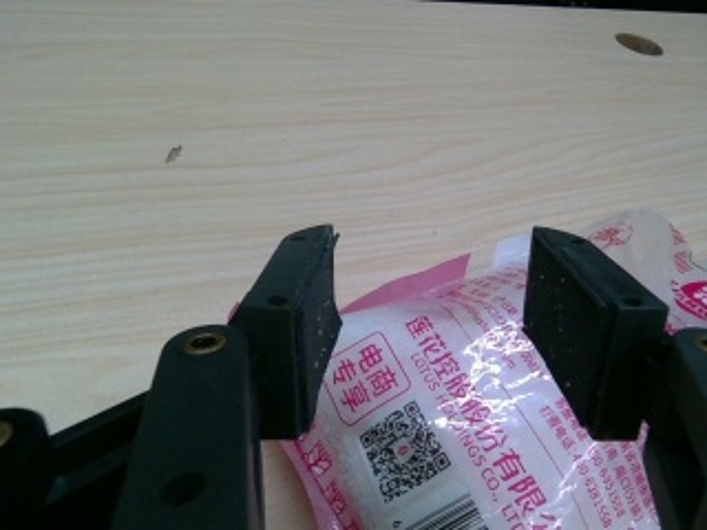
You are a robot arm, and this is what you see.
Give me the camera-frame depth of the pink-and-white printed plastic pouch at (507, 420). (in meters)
approx. 0.133 meters
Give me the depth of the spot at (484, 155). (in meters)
approx. 0.296 meters
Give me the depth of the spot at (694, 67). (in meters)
approx. 0.438 meters
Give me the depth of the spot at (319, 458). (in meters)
approx. 0.150 meters
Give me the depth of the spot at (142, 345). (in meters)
approx. 0.190 meters
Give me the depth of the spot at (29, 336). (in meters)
approx. 0.189 meters
